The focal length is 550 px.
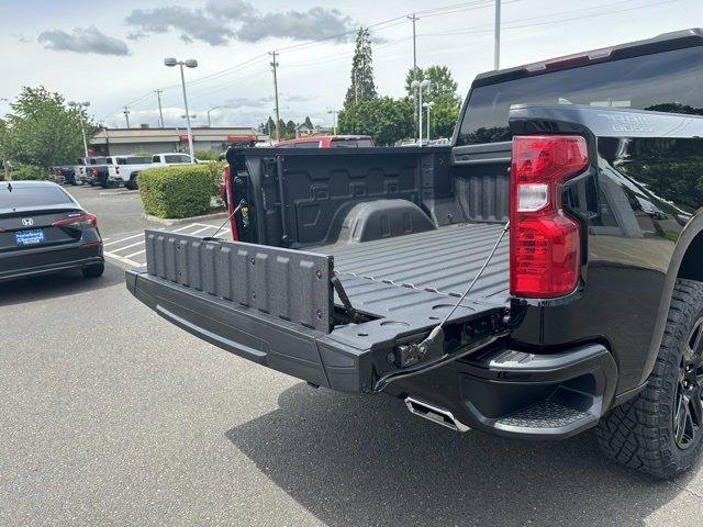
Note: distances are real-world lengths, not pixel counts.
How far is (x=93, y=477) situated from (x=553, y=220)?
8.78 ft

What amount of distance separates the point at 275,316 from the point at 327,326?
13.3 inches

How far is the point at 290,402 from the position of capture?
12.3ft

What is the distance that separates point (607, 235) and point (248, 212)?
7.27 feet

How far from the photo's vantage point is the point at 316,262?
2.06 meters

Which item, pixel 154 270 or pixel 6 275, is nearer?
pixel 154 270

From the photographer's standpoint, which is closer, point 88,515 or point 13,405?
point 88,515

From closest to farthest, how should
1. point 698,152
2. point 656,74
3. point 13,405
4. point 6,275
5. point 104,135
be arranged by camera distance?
point 698,152 → point 656,74 → point 13,405 → point 6,275 → point 104,135

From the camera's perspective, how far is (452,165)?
4.57 m

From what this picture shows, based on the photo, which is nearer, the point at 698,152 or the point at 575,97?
the point at 698,152

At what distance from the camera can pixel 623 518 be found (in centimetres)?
245

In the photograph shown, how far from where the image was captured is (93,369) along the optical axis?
4.50 m

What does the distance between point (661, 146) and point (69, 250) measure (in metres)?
6.71

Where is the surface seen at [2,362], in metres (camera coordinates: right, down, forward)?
(-3.04, 0.87, 4.77)

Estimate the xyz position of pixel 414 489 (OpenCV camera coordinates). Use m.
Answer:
(0.32, 1.13, 2.73)

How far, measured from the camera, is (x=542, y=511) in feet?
8.29

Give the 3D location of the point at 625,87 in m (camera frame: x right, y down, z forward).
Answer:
(1.67, -1.08, 3.34)

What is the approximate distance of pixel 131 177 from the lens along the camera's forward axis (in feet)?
97.2

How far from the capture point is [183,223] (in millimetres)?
13578

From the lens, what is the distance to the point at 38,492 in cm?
283

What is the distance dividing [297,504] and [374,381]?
1174mm

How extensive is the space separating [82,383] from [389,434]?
8.14 ft

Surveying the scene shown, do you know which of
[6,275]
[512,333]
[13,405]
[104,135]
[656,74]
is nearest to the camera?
[512,333]
